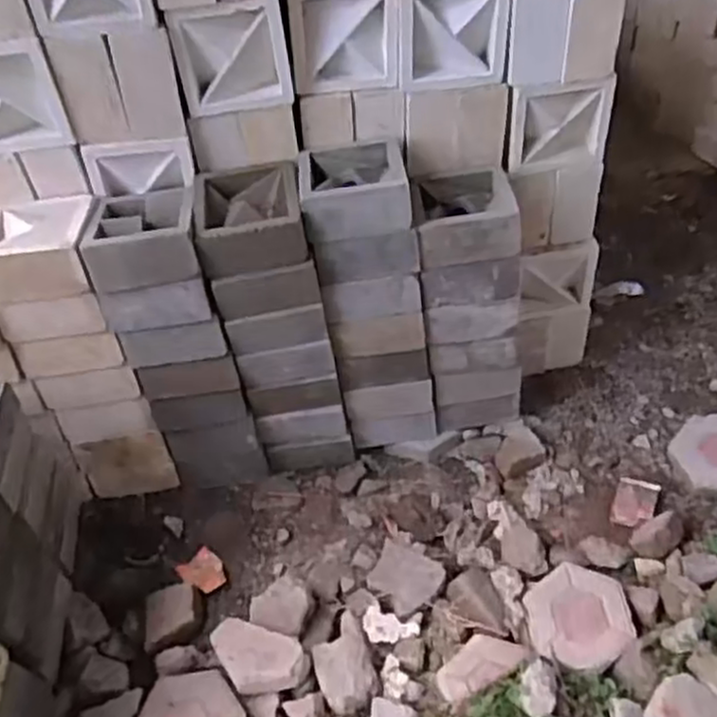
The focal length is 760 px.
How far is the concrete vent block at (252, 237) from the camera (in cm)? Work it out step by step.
Endpoints: (194, 230), (301, 214)
Physical span ≈ 21.0 cm
Apparent span = √((301 − 194)² + (230 − 214)²) = 108 px
Depth = focal length × physical span ÷ apparent span = 760 × 21.0 ÷ 108 = 147.8 cm
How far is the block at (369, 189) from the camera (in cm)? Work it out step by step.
Endpoints: (300, 200), (408, 182)
Physical span ≈ 21.7 cm
Apparent span = √((408 − 300)² + (200 − 182)²) = 109 px
Depth = focal length × physical span ÷ apparent span = 760 × 21.7 ÷ 109 = 151.3 cm
